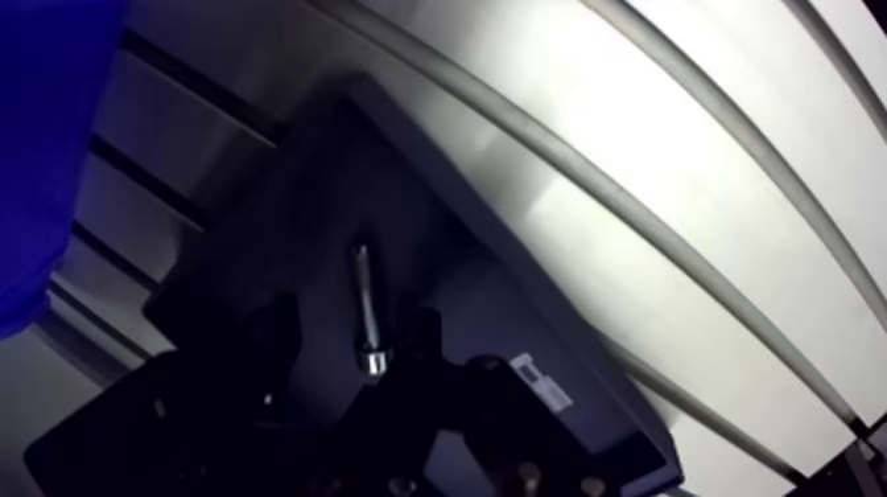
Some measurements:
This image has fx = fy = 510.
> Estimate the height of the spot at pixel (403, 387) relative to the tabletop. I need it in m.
0.08m
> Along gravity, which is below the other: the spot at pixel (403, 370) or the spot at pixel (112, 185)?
the spot at pixel (112, 185)
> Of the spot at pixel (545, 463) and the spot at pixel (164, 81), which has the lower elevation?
the spot at pixel (164, 81)
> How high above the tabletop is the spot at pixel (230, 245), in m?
0.02m
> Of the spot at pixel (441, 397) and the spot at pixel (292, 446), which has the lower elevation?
the spot at pixel (441, 397)
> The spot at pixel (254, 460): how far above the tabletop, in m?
0.11m
